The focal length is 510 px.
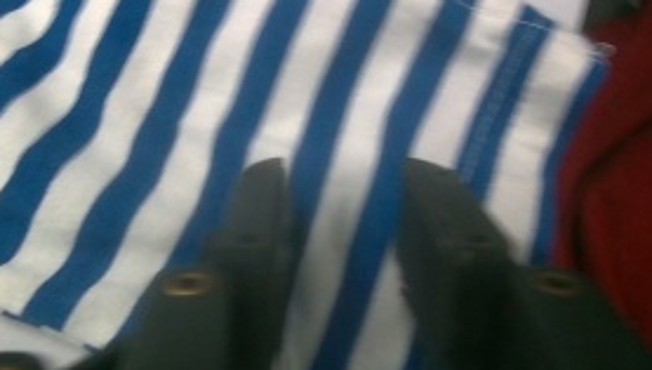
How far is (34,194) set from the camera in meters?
0.09

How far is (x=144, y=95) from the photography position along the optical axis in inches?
3.97

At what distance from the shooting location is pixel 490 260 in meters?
0.07

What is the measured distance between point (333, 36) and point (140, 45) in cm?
4.1

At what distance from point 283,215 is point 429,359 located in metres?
0.03

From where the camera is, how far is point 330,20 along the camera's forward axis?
0.10 metres

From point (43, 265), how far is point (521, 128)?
0.310ft

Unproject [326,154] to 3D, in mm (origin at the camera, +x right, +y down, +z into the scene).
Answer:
(0, -6, 99)

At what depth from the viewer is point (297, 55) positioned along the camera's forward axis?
102mm

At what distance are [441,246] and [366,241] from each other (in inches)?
0.89

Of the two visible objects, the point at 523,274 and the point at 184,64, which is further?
the point at 184,64

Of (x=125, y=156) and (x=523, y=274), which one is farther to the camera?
(x=125, y=156)

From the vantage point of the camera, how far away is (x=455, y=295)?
7.3cm

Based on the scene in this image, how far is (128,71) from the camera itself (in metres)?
0.10

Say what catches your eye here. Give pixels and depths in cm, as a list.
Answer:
- striped cloth (349,232): 9.6 cm

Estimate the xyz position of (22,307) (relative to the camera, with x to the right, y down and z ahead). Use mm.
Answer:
(-61, 24, 98)

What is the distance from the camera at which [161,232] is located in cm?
9.4
